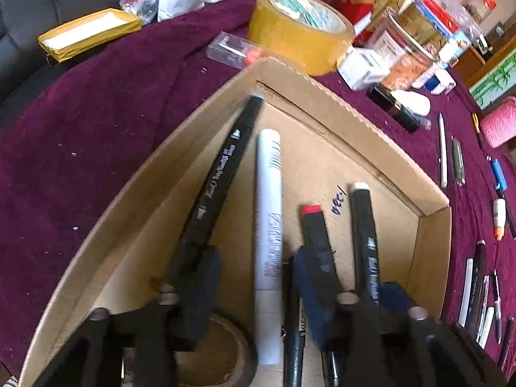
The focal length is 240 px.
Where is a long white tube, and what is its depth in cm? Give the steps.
Pixel: (269, 230)
Opposite edges: (255, 247), (281, 247)
Size in pixels = 281 - 255 = 26 px
Physical size ≈ 1.4 cm
Depth = focal length × physical size / size in pixels = 240 × 1.4 / 26 = 12.9 cm
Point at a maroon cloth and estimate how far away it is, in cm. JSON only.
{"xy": [110, 127], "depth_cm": 14.2}
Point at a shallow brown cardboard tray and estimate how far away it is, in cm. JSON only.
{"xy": [332, 148], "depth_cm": 18.6}
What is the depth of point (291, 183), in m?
0.163
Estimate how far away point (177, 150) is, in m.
0.122
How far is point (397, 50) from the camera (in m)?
0.204
